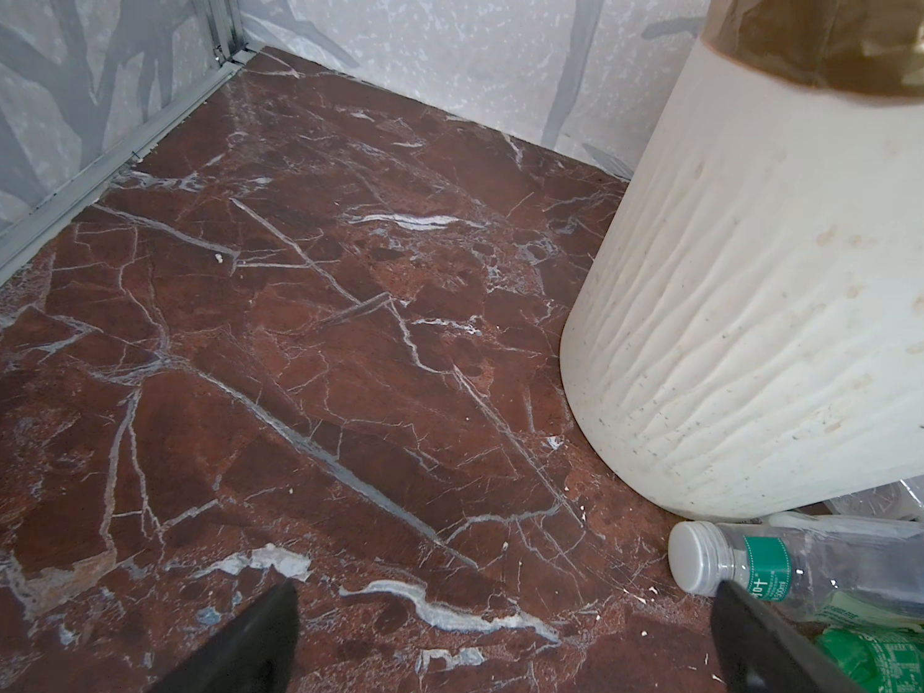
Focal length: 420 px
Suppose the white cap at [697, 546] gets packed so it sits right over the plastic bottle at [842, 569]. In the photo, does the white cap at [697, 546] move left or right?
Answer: right
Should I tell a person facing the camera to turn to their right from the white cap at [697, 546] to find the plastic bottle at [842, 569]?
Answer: no
